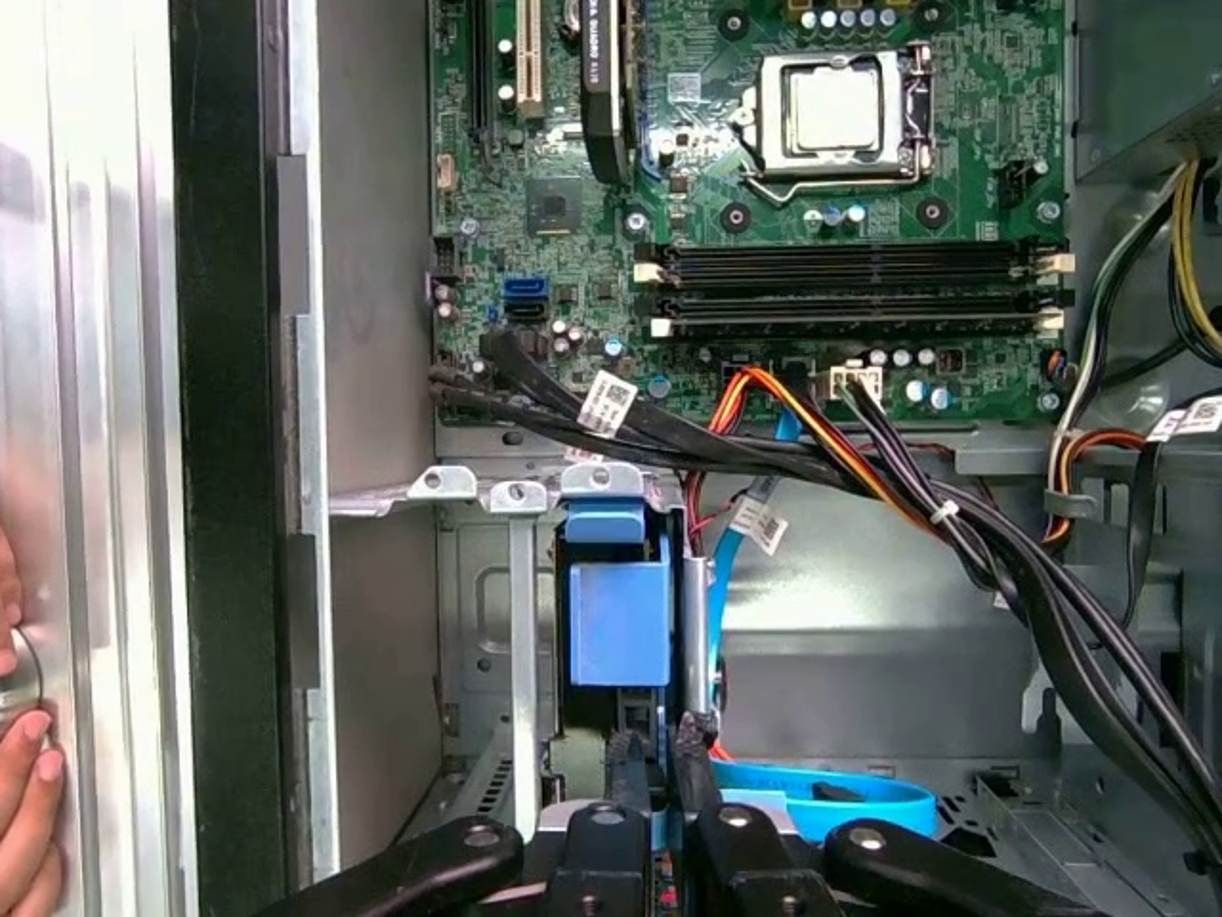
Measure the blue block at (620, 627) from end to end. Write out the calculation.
Physical span ~ 2.6 cm
Edges: (620, 564), (620, 686)
Span in the image = 686 - 564 = 122 px
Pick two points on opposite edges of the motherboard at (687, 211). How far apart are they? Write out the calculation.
Physical span ~ 24.2 cm
Edges: (434, 211), (1062, 211)
Span in the image = 1062 - 434 = 628 px
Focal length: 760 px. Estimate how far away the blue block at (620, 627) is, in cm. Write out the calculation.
Distance from the camera = focal length * physical span / span in the image = 760 * 2.6 / 122 = 16.2 cm
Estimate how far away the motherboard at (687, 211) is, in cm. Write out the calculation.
Distance from the camera = focal length * physical span / span in the image = 760 * 24.2 / 628 = 29.3 cm
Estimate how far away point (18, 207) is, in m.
0.331
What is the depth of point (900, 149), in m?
0.287
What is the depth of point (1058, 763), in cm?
30.5
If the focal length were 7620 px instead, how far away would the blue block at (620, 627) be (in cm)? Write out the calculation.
Distance from the camera = focal length * physical span / span in the image = 7620 * 2.6 / 122 = 162.4 cm
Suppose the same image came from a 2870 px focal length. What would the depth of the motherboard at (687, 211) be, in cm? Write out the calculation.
Distance from the camera = focal length * physical span / span in the image = 2870 * 24.2 / 628 = 110.6 cm
